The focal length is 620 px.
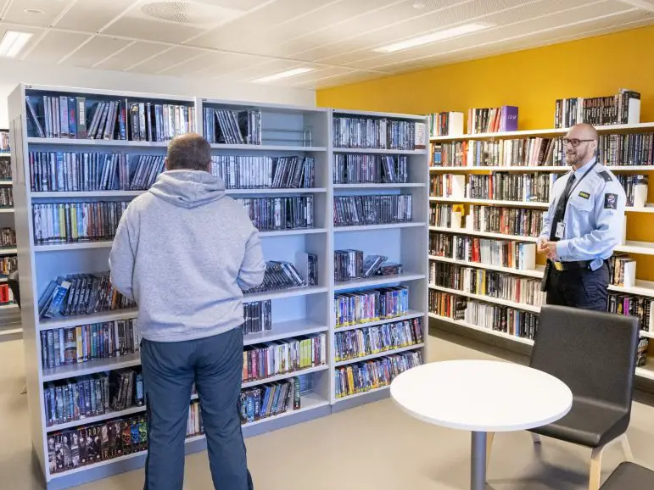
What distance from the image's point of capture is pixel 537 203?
210 inches

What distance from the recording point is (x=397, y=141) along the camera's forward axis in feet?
14.7

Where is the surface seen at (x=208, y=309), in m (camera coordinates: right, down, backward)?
(-0.48, 0.26, -2.54)

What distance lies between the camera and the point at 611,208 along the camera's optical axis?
3576 mm

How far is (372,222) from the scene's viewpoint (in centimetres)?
440

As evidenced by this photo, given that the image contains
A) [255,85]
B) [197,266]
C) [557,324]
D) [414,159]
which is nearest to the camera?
[197,266]

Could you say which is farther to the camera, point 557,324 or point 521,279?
point 521,279

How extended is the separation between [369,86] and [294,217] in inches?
178

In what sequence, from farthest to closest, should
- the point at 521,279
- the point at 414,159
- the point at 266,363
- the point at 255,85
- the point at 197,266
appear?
1. the point at 255,85
2. the point at 521,279
3. the point at 414,159
4. the point at 266,363
5. the point at 197,266

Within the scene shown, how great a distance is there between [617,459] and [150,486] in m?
2.51

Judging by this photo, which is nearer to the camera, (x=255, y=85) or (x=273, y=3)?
(x=273, y=3)

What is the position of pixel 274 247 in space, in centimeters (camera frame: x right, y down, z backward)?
(-34, 2, -416)

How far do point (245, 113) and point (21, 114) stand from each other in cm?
118

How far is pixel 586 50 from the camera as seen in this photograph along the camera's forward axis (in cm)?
524

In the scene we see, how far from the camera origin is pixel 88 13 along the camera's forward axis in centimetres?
482

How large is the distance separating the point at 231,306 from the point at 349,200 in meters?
1.84

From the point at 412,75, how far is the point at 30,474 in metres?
5.67

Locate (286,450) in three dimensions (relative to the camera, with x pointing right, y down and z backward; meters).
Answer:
(-0.24, 1.23, -3.67)

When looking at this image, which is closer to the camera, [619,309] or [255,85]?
[619,309]

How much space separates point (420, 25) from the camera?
16.2 ft

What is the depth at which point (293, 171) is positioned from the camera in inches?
158

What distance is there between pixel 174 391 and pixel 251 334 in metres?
1.34

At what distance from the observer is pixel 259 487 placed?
10.5 feet
